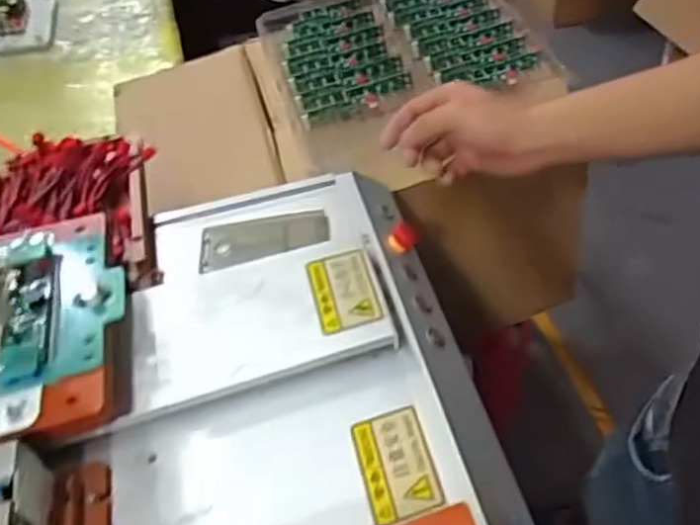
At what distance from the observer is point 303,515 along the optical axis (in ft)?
1.602

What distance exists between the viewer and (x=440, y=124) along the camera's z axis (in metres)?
0.530

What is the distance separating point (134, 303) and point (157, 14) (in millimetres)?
851

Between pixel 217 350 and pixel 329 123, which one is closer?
pixel 217 350

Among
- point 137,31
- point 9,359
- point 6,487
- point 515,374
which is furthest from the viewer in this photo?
point 515,374

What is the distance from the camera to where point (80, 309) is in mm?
539

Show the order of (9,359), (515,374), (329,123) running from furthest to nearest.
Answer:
(515,374) > (329,123) > (9,359)

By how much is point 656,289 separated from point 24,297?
4.995 feet

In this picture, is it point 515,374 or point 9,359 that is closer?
point 9,359

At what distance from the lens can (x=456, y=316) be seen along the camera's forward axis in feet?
3.415

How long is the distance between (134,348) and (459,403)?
0.864ft

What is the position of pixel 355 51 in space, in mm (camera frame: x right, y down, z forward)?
(10, -308, 946)

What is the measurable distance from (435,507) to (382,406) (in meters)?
0.093

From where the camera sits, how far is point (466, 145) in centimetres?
53.4

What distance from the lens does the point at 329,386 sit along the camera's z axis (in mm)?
551

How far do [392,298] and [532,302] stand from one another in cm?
54.9

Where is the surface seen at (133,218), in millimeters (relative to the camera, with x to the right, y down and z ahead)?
(-203, -45, 676)

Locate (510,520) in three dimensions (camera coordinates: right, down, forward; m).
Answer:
(0.119, 0.188, 0.483)

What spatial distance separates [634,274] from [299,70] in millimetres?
1140

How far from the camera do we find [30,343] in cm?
52.2

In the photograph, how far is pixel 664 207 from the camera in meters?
1.636

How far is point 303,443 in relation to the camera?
52.6 cm

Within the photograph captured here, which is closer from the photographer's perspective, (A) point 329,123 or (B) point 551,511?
(A) point 329,123
